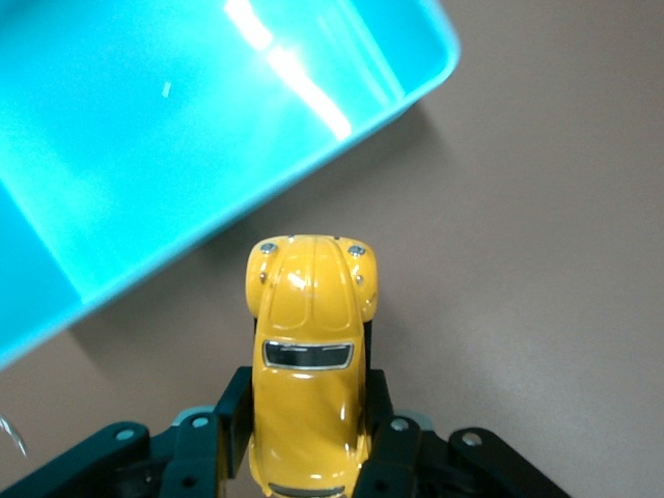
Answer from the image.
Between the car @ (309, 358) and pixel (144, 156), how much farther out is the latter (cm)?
18.1 cm
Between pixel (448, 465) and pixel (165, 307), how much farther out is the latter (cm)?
22.0 cm
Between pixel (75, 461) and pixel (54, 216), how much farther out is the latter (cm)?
22.3 cm
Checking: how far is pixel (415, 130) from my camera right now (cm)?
30.1 cm
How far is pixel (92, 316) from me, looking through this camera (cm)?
32.9 cm
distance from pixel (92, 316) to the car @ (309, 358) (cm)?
27.7 cm
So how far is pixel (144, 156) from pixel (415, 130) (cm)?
21.0 cm
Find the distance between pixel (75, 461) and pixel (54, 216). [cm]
28.7 cm
